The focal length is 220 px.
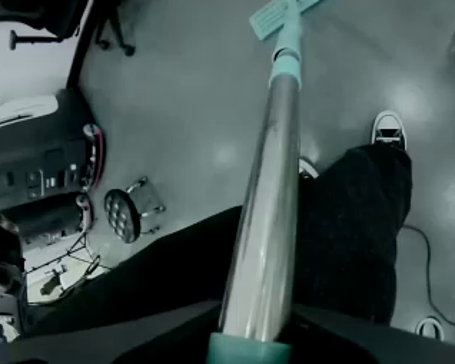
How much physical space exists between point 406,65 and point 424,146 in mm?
265

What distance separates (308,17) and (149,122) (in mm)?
981

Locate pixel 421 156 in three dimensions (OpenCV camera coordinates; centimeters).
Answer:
(60.8, -8.6, 52.9)

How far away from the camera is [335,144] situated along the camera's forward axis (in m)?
0.691

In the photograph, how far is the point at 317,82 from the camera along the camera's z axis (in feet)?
2.231

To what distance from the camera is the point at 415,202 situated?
559 millimetres

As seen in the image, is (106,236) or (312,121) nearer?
(312,121)

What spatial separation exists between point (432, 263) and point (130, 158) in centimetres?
170.8

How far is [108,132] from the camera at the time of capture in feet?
5.106

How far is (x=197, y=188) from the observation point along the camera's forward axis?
1.118 metres

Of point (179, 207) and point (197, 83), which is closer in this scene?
point (197, 83)

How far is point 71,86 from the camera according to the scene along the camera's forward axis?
1.742m

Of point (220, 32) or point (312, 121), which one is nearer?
point (312, 121)

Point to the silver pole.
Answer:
(272,181)

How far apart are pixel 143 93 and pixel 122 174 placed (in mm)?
633

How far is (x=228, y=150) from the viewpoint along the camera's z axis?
95.9cm

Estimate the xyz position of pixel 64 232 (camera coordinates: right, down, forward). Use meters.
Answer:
(-1.806, 0.535, 2.071)

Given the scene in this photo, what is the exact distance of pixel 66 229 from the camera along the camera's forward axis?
2.075 m
